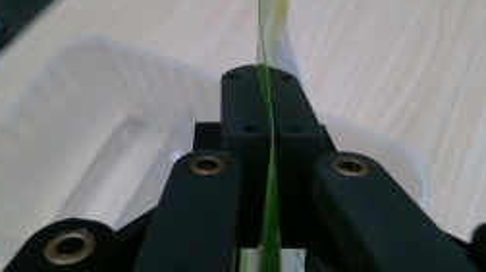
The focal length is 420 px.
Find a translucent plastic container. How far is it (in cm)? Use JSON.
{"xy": [72, 159], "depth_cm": 32.3}
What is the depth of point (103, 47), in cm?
27.7
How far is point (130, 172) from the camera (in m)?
0.325
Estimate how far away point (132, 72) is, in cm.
29.0
